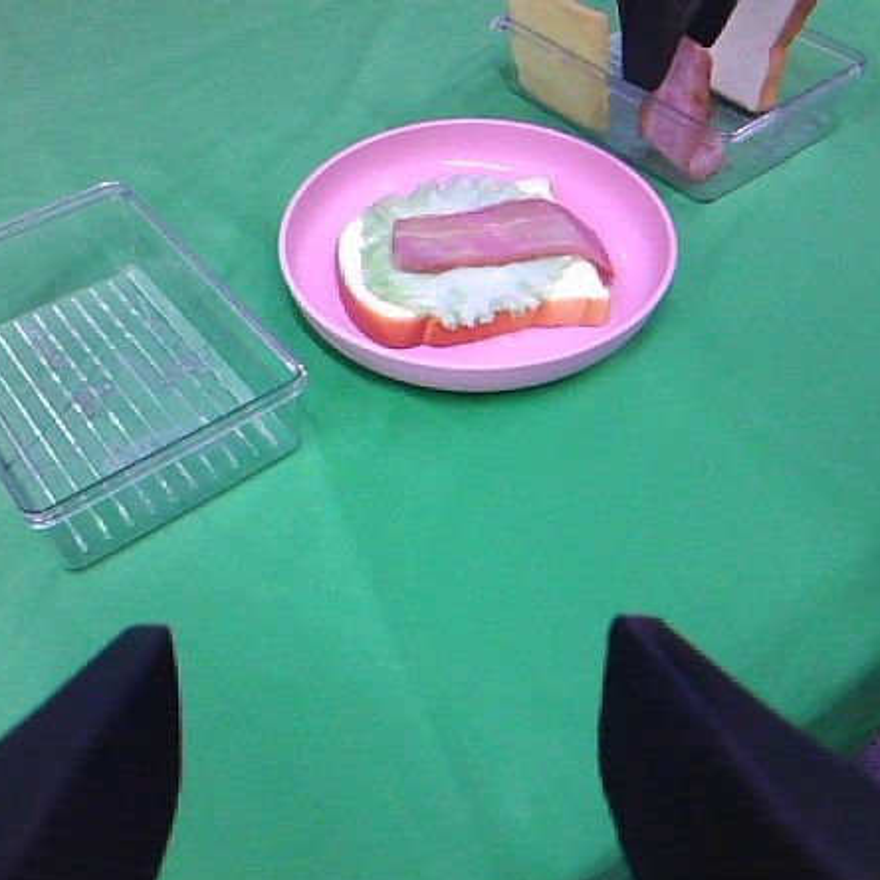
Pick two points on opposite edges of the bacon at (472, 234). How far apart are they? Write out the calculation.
Actual size ~ 11.2 cm
Edges: (393, 230), (601, 242)
Size in the image = sqrt((601 - 393)**2 + (242 - 230)**2) = 208 px
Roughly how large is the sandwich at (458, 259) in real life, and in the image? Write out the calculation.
Actual size ~ 14.3 cm
Edges: (337, 276), (600, 241)
Size in the image = sqrt((600 - 337)**2 + (276 - 241)**2) = 265 px
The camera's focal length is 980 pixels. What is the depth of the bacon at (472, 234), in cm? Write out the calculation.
Depth = focal length * actual size / size in the image = 980 * 11.2 / 208 = 52.8 cm
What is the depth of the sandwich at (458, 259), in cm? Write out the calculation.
Depth = focal length * actual size / size in the image = 980 * 14.3 / 265 = 52.9 cm
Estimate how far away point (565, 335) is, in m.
0.508
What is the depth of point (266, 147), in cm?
63.8
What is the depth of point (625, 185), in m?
0.553
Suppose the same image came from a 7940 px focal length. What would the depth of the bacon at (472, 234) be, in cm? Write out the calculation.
Depth = focal length * actual size / size in the image = 7940 * 11.2 / 208 = 427.5 cm
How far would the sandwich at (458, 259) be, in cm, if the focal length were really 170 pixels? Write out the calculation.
Depth = focal length * actual size / size in the image = 170 * 14.3 / 265 = 9.2 cm
